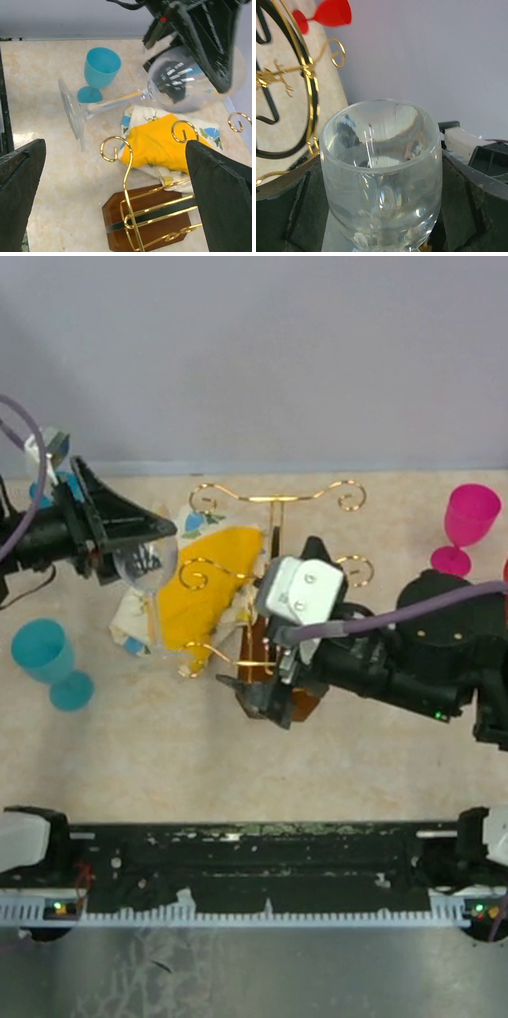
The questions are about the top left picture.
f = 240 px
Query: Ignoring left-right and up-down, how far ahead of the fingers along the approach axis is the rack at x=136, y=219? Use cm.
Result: Roughly 1.3 centimeters.
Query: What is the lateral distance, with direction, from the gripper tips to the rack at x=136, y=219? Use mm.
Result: It's 25 millimeters to the right.
